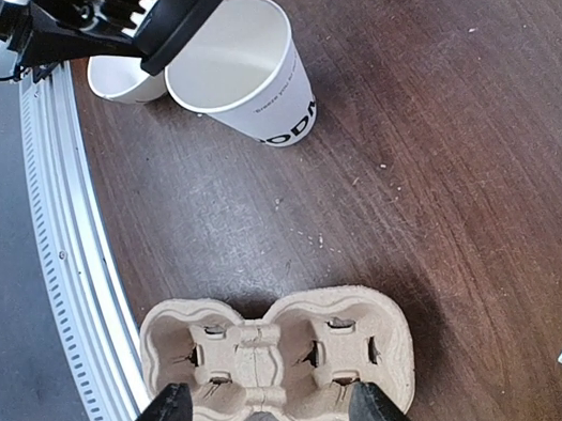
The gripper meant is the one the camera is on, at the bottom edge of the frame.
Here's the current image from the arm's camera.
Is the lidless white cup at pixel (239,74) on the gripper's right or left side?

Left.

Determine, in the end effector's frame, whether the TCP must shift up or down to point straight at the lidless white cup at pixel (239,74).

Up.

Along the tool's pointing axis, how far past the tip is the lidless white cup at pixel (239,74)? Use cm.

18.4 centimeters.

